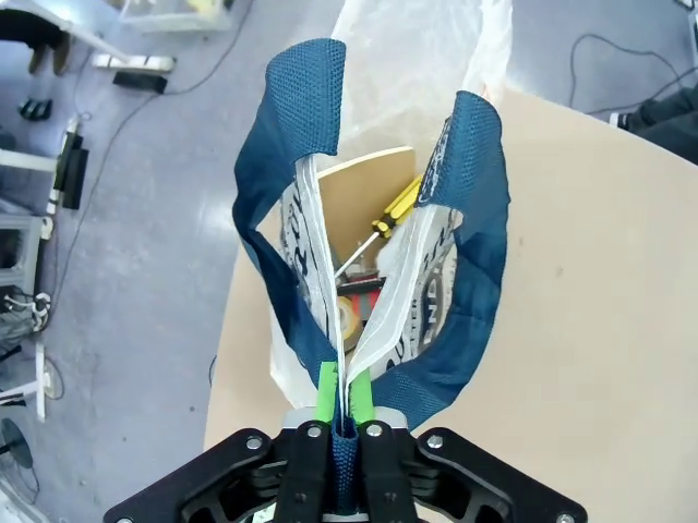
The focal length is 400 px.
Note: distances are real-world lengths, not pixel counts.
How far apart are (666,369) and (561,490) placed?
21.4 centimetres

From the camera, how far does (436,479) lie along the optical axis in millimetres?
92

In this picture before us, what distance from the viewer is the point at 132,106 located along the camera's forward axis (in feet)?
4.879

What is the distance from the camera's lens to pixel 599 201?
0.395m

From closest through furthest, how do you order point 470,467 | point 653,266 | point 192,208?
1. point 470,467
2. point 653,266
3. point 192,208

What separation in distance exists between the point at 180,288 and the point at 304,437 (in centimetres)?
152.6

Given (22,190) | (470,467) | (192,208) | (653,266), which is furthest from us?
(22,190)

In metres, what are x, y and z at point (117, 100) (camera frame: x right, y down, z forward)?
(-1.072, -0.771, 1.505)

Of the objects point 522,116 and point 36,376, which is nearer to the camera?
point 522,116

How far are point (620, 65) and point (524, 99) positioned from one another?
1.247 metres

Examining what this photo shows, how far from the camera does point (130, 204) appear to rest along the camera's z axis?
1506 mm

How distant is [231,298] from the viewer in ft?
1.553

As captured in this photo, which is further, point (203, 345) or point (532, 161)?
point (203, 345)

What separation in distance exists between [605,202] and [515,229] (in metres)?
0.123

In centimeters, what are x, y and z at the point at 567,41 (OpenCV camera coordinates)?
(82.5, -84.7, 115.6)

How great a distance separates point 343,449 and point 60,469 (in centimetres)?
271.7

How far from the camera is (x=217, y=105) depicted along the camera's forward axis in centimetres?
140.3

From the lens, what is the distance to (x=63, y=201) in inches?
61.65

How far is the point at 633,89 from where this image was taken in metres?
1.121

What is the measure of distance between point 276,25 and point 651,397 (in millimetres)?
1624

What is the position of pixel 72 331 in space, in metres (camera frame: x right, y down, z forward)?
(-1.379, 0.325, 1.625)

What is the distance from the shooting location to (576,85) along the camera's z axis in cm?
116.6

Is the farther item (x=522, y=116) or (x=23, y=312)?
(x=23, y=312)
